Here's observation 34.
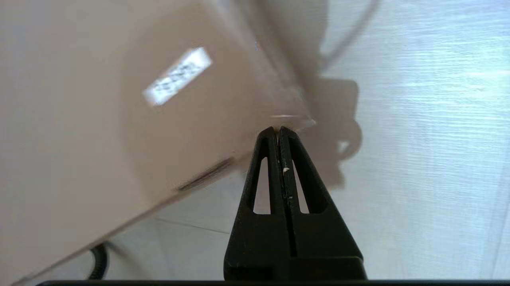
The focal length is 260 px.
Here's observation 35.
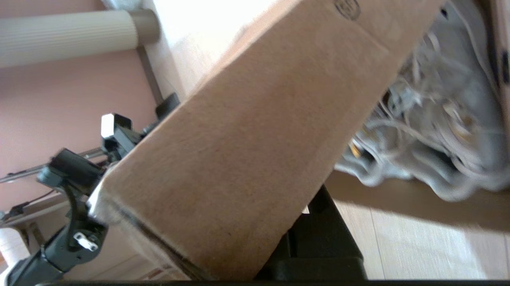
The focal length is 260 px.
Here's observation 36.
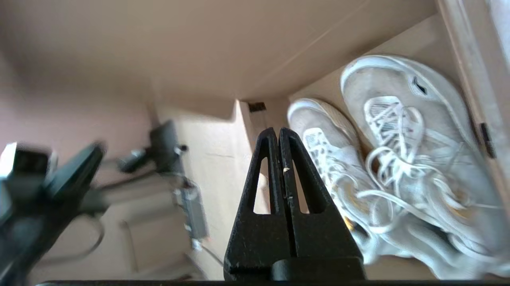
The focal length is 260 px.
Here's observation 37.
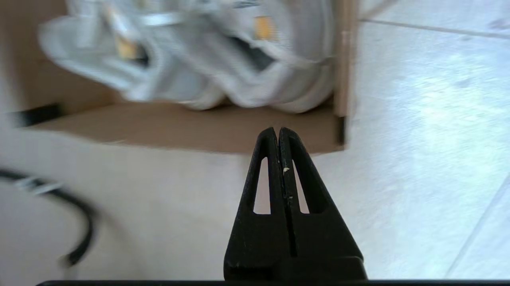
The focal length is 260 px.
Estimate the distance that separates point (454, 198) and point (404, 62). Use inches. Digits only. 5.7
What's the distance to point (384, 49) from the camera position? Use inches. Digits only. 9.0
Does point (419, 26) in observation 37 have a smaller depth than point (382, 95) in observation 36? Yep
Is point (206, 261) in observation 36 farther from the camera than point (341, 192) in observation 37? Yep
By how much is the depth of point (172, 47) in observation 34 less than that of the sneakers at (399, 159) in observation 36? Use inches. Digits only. 3.6
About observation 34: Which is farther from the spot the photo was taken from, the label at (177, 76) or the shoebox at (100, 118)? shoebox
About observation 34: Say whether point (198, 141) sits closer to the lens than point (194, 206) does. Yep
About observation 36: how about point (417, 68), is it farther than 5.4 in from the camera Yep
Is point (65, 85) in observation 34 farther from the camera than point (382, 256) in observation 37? Nope
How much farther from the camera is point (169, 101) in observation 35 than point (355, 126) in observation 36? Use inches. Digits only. 29.4
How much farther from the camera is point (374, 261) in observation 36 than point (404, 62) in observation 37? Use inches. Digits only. 5.7
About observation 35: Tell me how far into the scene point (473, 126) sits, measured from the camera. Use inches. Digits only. 10.7
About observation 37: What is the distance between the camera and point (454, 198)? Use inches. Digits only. 9.8
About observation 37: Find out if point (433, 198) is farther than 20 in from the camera Nope
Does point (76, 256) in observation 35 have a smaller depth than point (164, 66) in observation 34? Nope
